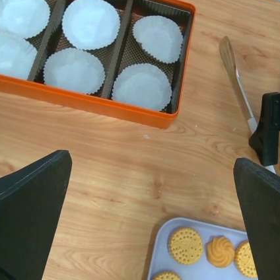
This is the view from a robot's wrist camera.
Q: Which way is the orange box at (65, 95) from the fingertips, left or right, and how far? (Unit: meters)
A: Left: 0.122 meters.
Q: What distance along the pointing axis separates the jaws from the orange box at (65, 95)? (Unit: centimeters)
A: 19.7 centimeters.
